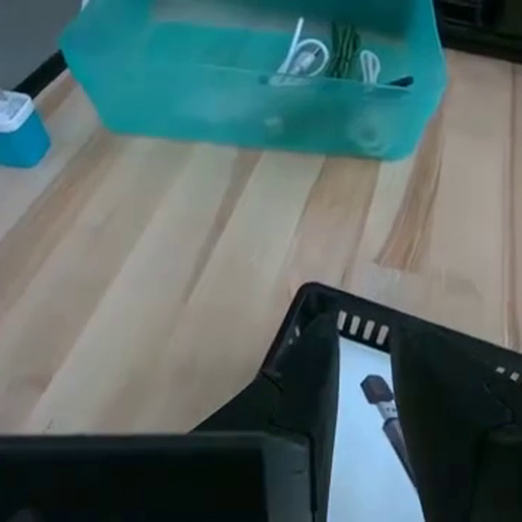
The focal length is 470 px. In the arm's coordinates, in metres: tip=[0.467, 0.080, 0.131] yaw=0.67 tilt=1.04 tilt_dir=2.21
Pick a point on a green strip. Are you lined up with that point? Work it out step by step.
Green strip: at (345, 42)
Where the gripper would land if lowered straight down: (342, 466)
Gap right in the image ≈ 0.010 m
Gap up in the image ≈ 0.364 m
Image right, in the arm's axes = (cos(yaw), sin(yaw)) = (cos(0.67), sin(0.67)) = (0.784, 0.621)
Image up, in the arm's axes = (-sin(yaw), cos(yaw)) = (-0.621, 0.784)
Move = gap right × image right + gap up × image up = 0.010 × (0.784, 0.621) + 0.364 × (-0.621, 0.784) = (-0.218, 0.292) m
Target = tip + move = (0.467, 0.080) + (-0.218, 0.292) = (0.249, 0.372) m
Distance to move = √((-0.218)² + 0.292²) = 0.364 m
Lined up (within 0.02 m)? 0.364 ≥ 0.02, so no
